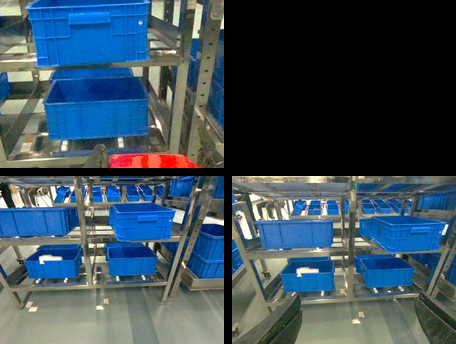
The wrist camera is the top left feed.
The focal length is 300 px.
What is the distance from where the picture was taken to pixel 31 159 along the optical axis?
1.132 m

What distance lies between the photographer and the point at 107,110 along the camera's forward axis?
118.6cm

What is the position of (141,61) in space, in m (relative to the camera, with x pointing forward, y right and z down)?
(0.911, 0.092, -0.068)

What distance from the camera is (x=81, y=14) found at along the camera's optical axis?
2.515 feet

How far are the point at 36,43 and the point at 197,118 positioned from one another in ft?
2.152

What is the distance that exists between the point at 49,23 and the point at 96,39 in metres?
0.127

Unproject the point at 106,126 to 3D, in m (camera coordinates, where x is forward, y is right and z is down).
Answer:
(1.218, -0.023, 0.178)

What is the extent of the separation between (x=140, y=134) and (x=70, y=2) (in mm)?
603

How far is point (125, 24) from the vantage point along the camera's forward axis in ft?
2.620

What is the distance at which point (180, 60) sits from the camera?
0.948 metres

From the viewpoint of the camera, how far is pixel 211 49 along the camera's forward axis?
3.181 feet

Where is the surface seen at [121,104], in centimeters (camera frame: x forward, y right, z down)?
(118.1, 4.0, 8.2)

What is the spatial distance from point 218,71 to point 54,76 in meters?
0.826

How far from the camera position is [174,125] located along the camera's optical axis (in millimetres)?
1088

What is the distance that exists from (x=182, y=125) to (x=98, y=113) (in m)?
0.362

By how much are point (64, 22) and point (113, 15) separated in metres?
0.130

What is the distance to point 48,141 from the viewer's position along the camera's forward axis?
1.612 metres

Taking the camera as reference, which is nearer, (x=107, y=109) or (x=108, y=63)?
(x=108, y=63)

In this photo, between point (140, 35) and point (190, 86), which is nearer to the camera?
point (140, 35)

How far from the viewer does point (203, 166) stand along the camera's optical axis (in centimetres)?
8.7
